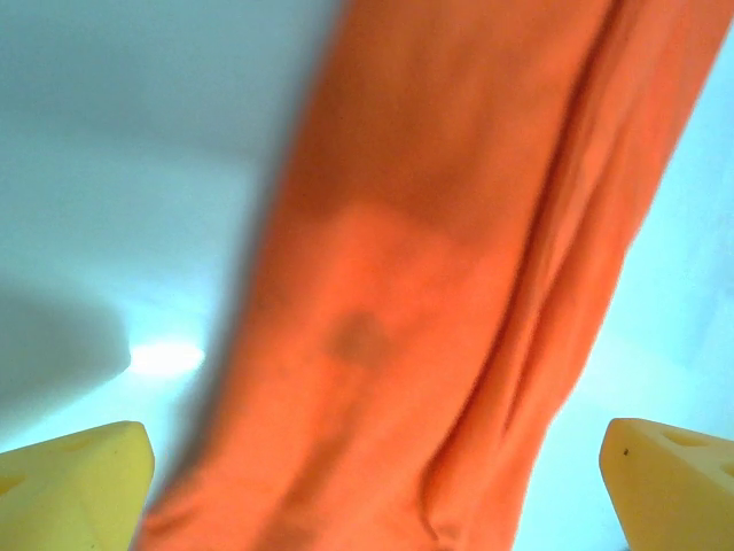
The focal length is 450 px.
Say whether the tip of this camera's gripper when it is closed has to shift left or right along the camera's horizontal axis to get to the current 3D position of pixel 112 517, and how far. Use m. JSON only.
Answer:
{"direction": "left", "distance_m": 0.048}

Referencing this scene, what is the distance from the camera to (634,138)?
177 millimetres

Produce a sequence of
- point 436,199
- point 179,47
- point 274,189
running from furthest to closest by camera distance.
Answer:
point 436,199 > point 274,189 > point 179,47

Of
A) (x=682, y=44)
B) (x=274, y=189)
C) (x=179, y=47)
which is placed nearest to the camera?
(x=179, y=47)

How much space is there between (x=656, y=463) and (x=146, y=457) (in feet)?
0.321

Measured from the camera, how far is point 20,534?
6.2 centimetres

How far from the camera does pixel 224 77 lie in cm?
9.8

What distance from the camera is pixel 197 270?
10.9 centimetres

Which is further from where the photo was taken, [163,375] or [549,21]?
[549,21]

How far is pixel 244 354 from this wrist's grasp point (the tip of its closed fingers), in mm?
46

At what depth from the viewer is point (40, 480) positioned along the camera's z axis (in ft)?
0.224

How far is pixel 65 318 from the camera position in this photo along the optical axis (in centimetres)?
9.8

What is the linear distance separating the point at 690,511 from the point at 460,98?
109 millimetres

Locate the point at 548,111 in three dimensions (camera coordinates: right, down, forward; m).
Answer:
(0.059, -0.053, 0.147)

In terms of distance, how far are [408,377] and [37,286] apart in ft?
0.347

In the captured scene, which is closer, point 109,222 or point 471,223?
point 109,222

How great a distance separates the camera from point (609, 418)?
26.6cm

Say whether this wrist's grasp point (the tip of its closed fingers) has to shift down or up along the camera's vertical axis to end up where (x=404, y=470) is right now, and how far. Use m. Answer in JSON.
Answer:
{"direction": "down", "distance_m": 0.036}

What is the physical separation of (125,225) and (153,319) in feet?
0.078

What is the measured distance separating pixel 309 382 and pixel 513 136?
0.099 m

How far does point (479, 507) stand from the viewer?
0.196 metres

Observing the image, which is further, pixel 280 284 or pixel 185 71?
pixel 280 284

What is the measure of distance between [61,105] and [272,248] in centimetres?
5.3

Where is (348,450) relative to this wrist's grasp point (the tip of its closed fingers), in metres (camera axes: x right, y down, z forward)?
(-0.008, 0.023, 0.055)

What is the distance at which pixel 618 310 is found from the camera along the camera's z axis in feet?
0.747

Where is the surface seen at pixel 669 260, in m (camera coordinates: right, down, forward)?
(0.161, -0.008, 0.239)

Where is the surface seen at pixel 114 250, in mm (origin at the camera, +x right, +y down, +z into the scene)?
(-55, -5, 98)
